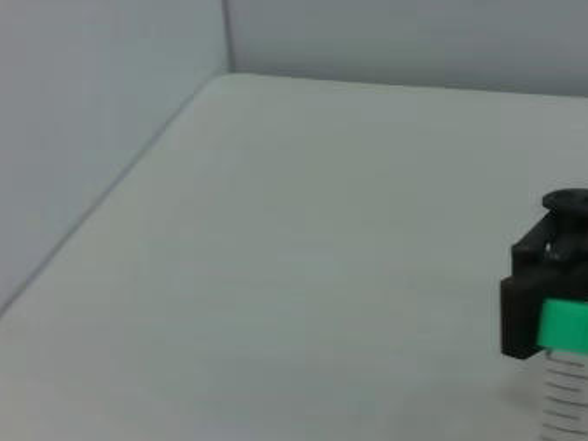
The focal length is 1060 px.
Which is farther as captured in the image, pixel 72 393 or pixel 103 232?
pixel 103 232

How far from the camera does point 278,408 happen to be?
53.1 centimetres

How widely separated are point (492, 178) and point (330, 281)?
0.159 metres

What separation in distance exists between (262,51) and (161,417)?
1.358ft

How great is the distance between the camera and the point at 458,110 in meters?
0.801

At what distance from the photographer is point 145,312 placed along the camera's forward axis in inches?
23.71

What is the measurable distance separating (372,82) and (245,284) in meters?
0.294

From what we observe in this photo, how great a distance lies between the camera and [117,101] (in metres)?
0.706

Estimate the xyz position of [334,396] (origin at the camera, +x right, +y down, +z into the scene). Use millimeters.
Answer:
(20, 90, 537)

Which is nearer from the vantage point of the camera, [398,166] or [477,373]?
[477,373]

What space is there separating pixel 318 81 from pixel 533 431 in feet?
1.361

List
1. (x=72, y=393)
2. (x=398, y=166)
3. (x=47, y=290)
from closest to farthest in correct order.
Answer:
(x=72, y=393) < (x=47, y=290) < (x=398, y=166)

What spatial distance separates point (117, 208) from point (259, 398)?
21.2 centimetres

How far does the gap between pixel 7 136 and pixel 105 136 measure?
4.47 inches

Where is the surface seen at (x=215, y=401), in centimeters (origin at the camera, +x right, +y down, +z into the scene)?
(-4.0, 9.2, 53.8)

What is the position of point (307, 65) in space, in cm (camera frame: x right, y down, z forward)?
(1.1, -12.6, 86.3)

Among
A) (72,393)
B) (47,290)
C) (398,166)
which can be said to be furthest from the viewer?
(398,166)

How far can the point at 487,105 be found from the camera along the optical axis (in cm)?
80.8

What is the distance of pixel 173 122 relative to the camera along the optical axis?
798 millimetres

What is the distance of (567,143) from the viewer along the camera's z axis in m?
0.750

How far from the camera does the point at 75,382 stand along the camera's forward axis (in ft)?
1.820

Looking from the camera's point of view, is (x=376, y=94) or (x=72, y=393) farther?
(x=376, y=94)

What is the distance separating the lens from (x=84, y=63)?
65.8cm
